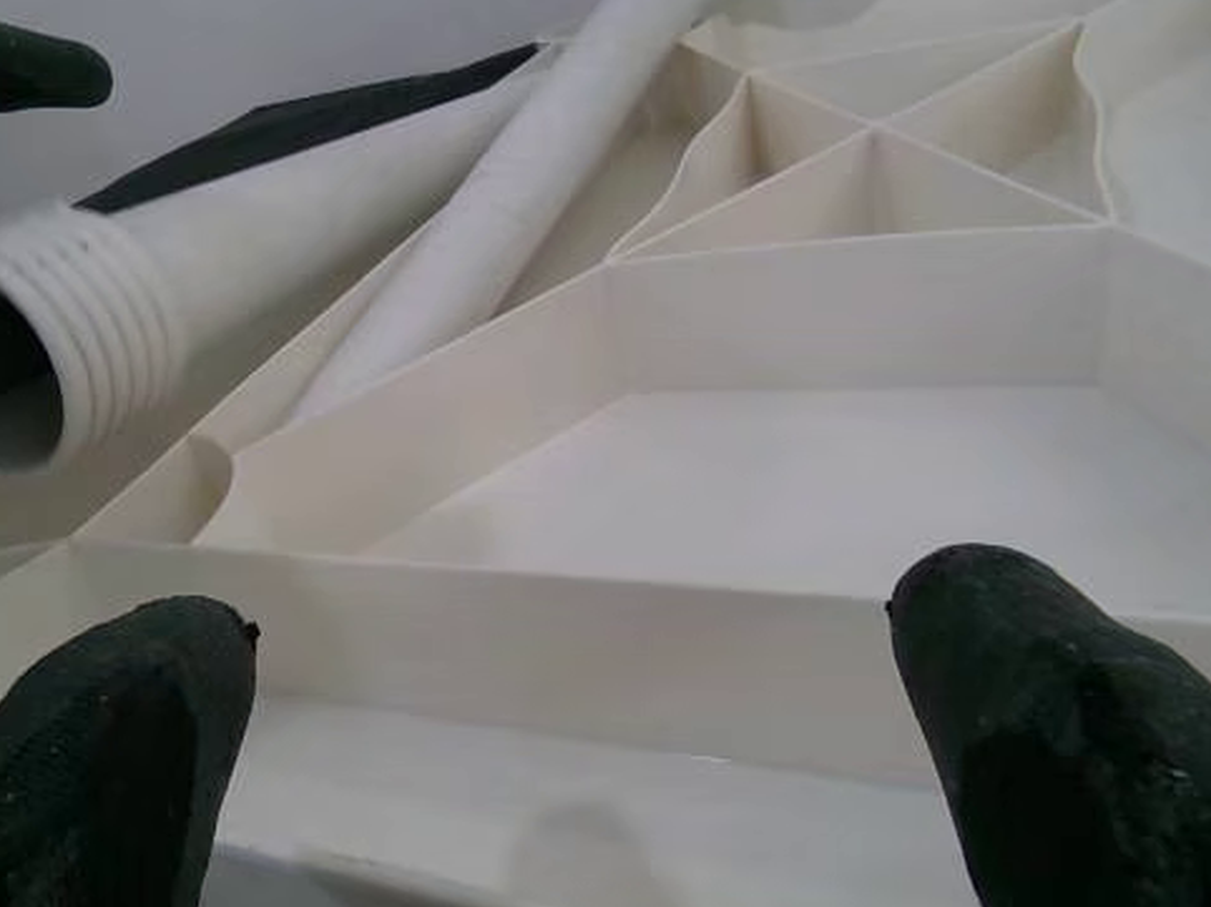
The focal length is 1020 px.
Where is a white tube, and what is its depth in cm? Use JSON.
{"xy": [481, 239], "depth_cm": 27.0}
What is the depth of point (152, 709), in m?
0.078
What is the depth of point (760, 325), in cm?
22.8
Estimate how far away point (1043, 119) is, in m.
0.290
